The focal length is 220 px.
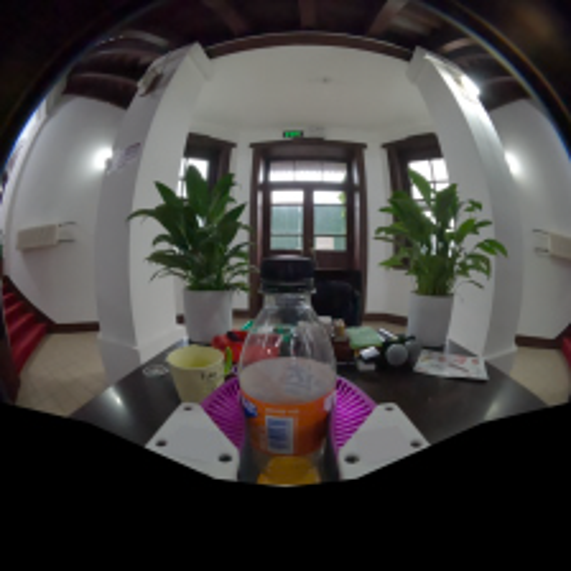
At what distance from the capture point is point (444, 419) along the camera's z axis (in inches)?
9.32

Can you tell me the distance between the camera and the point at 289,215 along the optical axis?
12.143 ft

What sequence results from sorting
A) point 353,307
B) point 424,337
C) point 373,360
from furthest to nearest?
1. point 353,307
2. point 424,337
3. point 373,360

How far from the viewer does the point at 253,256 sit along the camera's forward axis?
364.7 cm

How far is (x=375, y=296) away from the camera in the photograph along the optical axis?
3353 millimetres

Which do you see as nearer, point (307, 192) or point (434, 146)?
point (434, 146)

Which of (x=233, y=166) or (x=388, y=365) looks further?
(x=233, y=166)

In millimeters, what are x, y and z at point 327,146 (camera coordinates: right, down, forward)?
(678, -2301, 3164)

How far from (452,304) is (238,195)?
3596 millimetres

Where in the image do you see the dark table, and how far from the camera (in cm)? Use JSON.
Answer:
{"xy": [115, 401], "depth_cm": 26.0}

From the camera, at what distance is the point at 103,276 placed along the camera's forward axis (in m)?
1.057

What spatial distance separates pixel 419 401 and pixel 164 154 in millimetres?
1784

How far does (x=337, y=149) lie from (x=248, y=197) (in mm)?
1741

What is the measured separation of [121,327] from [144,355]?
233 mm

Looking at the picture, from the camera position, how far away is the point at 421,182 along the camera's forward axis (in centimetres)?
60.0

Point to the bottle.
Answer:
(289, 383)

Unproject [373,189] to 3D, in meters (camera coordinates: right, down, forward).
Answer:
(1.376, -1.503, 3.133)

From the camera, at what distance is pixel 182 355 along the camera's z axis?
1.133 feet

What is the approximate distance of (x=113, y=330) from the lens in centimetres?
109.2

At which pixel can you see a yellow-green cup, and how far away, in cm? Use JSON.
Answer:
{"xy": [195, 370], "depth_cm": 28.1}
